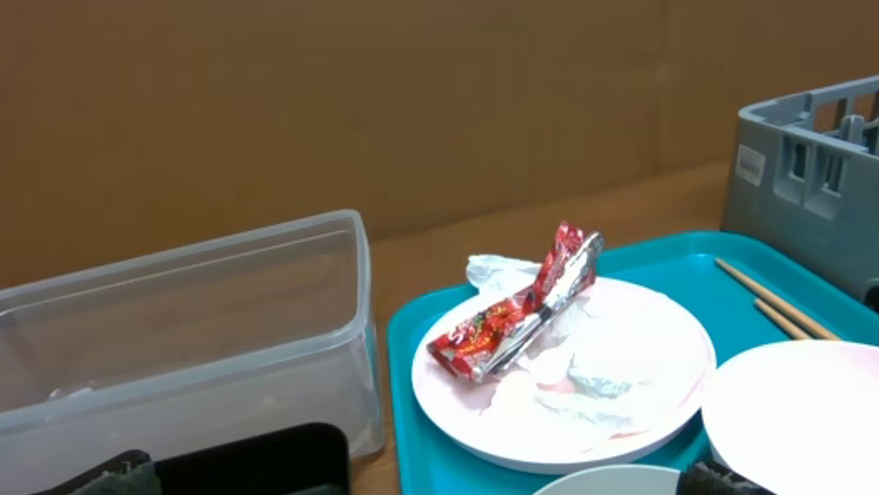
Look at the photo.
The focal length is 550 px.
### Is the gripper to the left or right of the red wrapper located at (x=462, y=348) in the image?
A. left B. right
A. left

### For the teal tray located at (x=462, y=494), the stationary target, which direction must the tan chopstick located at (x=774, y=301) be moved horizontally in the image?
A. left B. right
A. left

### In image coordinates, must the red wrapper located at (x=462, y=348) move up or down to reach the teal tray located at (x=462, y=494)?
A. up B. down
B. down

### To head to the tan chopstick located at (x=774, y=301), should the teal tray located at (x=462, y=494) move down or up in the image?
A. down B. up
B. up

